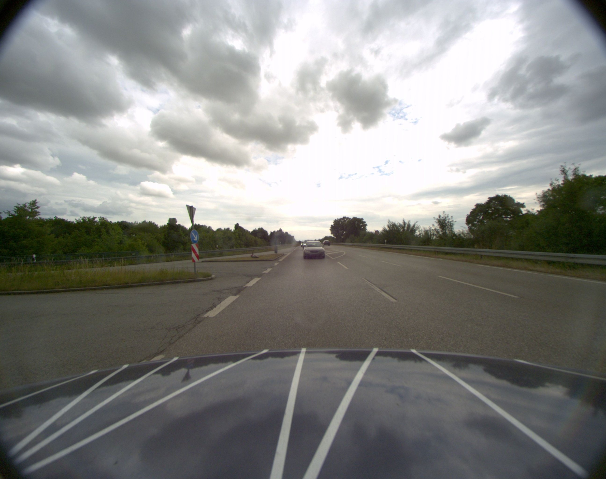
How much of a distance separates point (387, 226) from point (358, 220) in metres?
38.0

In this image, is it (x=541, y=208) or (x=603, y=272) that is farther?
(x=541, y=208)

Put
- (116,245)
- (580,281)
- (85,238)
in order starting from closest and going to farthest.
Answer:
(580,281)
(116,245)
(85,238)

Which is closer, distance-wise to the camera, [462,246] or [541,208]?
[541,208]

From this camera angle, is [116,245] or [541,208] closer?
[541,208]

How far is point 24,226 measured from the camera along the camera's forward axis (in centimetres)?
2309

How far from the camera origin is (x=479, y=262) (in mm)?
11342

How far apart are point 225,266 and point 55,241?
28.9 metres

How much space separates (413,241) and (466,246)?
8.34 metres

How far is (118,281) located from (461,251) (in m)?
17.4

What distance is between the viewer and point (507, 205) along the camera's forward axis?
116 feet

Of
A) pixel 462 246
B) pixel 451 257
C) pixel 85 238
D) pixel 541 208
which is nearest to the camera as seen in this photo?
pixel 541 208

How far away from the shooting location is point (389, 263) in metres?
13.4

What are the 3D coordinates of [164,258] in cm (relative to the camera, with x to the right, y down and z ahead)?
(-1411, 165, 2143)

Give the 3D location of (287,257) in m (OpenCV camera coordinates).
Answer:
(-1.60, 1.47, 20.57)

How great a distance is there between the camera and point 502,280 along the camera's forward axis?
7.57 meters

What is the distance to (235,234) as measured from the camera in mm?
44525

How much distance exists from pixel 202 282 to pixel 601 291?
12533mm

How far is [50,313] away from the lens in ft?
17.4

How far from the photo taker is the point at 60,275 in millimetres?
9033

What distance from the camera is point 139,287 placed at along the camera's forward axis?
761 cm

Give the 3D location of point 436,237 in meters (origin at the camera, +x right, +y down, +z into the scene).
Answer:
(11.45, -0.41, 18.37)

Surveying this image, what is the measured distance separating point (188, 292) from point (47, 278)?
6762mm
